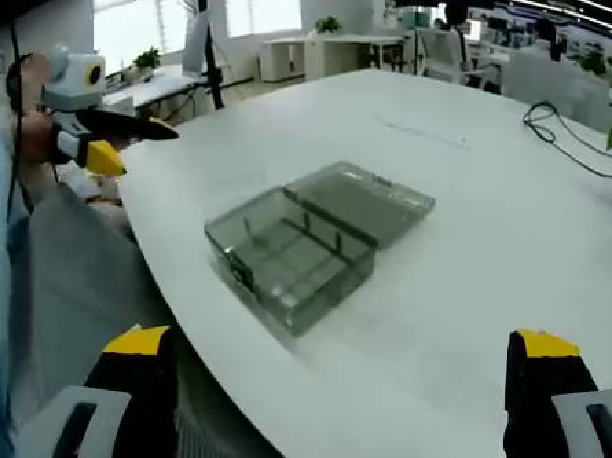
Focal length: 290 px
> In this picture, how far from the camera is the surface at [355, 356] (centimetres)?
23.1 centimetres
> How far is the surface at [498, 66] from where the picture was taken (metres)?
1.814 metres
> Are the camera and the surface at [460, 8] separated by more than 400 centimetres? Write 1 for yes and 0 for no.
0
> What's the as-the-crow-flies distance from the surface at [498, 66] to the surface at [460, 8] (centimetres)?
61.6 centimetres
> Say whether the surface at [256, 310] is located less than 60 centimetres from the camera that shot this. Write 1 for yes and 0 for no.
1
